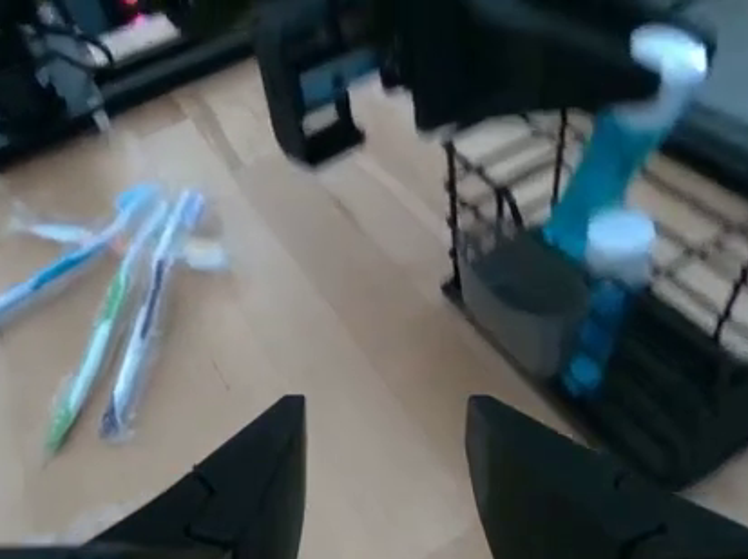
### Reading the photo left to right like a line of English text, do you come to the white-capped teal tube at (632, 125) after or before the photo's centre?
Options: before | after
after

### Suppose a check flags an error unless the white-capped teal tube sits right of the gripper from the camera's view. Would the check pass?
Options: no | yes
yes

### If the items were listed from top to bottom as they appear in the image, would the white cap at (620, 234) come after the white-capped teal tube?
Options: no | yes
yes

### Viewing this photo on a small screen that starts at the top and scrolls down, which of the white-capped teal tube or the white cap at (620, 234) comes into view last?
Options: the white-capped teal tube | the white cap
the white cap

